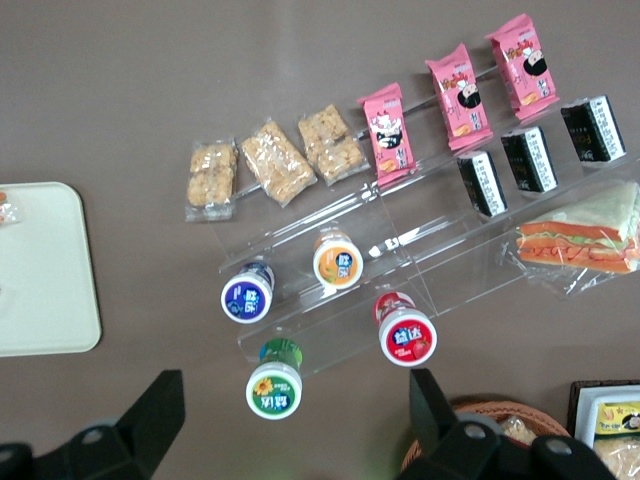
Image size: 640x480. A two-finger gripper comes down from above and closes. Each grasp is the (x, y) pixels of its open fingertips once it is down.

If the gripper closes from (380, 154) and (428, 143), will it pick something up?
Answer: No

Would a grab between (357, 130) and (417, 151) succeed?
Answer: Yes

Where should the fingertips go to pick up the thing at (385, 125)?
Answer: [[361, 146], [409, 134]]

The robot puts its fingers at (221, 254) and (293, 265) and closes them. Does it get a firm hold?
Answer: No

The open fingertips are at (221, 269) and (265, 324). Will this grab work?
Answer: Yes

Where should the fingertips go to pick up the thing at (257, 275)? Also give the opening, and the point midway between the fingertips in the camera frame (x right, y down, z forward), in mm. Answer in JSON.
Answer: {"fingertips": [[222, 276], [277, 307]], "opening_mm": 75, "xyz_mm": [-88, 61, 456]}

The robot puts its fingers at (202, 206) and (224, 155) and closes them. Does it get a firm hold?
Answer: No

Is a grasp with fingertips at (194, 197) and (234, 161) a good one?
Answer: No

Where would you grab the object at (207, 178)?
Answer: [[184, 180], [242, 180]]

